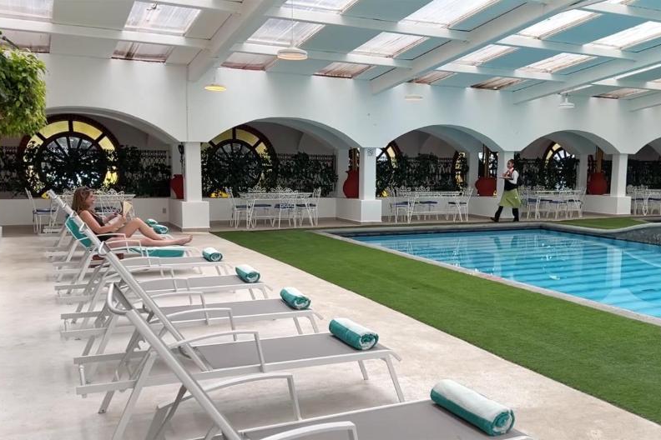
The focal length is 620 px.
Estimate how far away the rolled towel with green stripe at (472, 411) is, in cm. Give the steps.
Edges: (431, 388), (512, 428)
Actual size ≈ 38.9 cm
Size in pixels = √((512 - 431)² + (428 - 388)²) = 90 px
Depth = focal length · actual size / size in pixels = 620 · 38.9 / 90 = 268.0 cm
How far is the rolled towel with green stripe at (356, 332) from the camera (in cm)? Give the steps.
Edges: (329, 322), (376, 345)
Actual size ≈ 31.6 cm
Size in pixels = √((376 - 329)² + (345 - 322)²) = 52 px
Depth = focal length · actual size / size in pixels = 620 · 31.6 / 52 = 376.8 cm
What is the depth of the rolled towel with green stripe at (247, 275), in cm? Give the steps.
Edges: (235, 267), (259, 281)
Actual size ≈ 25.6 cm
Size in pixels = √((259 - 235)² + (281 - 267)²) = 28 px
Depth = focal length · actual size / size in pixels = 620 · 25.6 / 28 = 566.9 cm
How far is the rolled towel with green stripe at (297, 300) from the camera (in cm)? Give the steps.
Edges: (281, 289), (309, 308)
Actual size ≈ 25.6 cm
Size in pixels = √((309 - 281)² + (308 - 289)²) = 34 px
Depth = focal length · actual size / size in pixels = 620 · 25.6 / 34 = 466.8 cm
